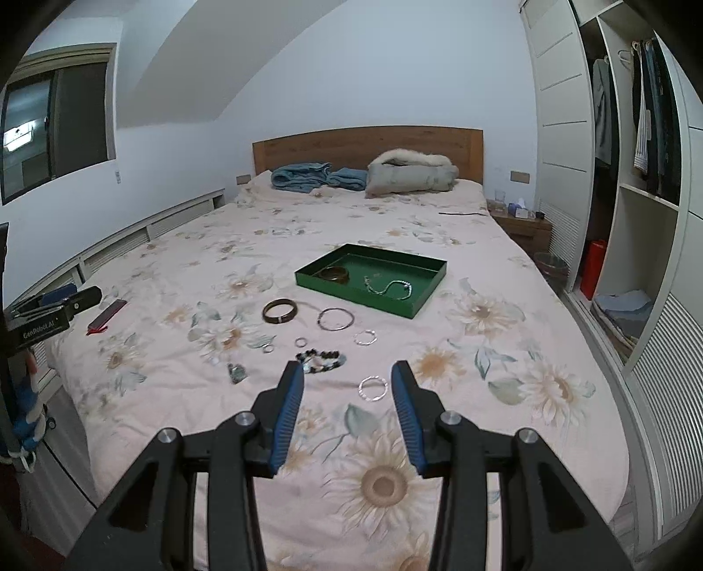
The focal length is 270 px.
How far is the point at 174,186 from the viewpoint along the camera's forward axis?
175.9 centimetres

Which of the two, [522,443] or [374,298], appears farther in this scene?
[374,298]

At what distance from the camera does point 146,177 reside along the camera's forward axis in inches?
57.42

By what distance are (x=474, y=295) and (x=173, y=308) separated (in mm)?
708

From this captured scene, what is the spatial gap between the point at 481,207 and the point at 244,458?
1.54 m

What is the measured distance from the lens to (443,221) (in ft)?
3.53

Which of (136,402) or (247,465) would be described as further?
(136,402)

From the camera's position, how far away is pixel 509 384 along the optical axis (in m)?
0.32

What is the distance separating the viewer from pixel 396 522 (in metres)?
0.19

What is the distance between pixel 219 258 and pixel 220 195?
1912 mm

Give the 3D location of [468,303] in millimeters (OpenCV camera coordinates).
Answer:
(244, 15, 509)

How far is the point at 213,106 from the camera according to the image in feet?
5.91

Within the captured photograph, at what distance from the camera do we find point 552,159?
1288 millimetres

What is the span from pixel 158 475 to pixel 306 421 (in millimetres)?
297

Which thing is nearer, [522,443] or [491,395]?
[522,443]

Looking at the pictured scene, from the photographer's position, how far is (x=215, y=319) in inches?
20.67

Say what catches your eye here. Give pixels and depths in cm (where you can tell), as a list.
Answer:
- bead bracelet (321,357)
- silver chain (388,288)
- green tray (351,293): 55.4 cm
- red phone (107,316)
- small pendant (237,372): 40.2 cm
- dark bangle (279,319)

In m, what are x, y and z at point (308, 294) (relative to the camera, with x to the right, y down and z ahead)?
(-0.089, -0.004, 0.602)
